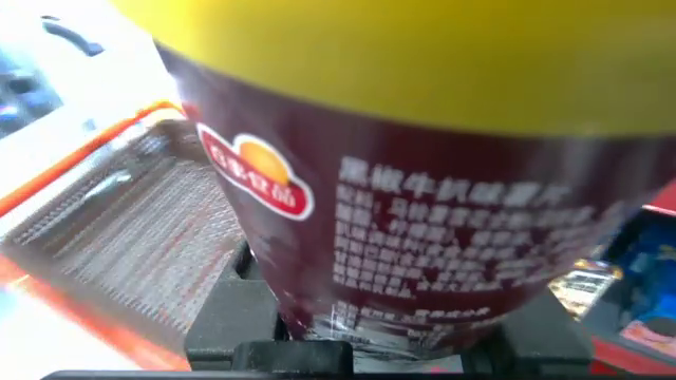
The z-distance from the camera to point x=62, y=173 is 55 centimeters.
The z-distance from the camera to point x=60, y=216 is 54 centimeters.
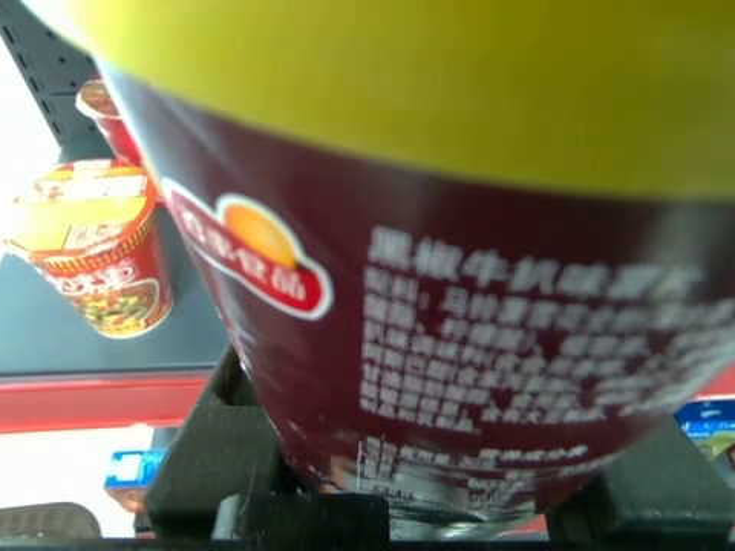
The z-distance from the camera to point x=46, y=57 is 45 centimeters.
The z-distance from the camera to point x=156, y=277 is 34 centimeters.
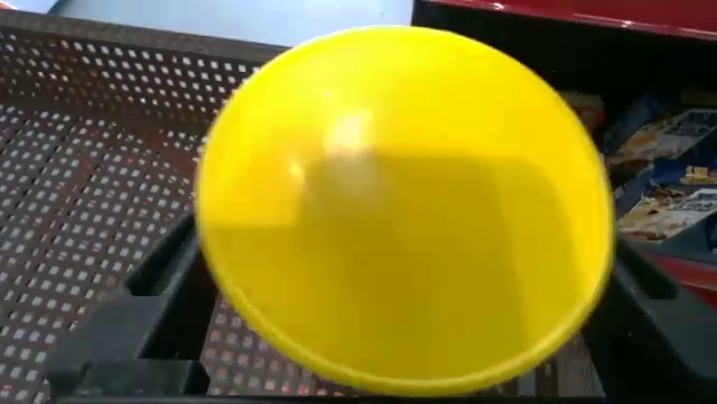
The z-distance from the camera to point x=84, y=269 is 26 centimeters.
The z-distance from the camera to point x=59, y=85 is 30 centimeters.
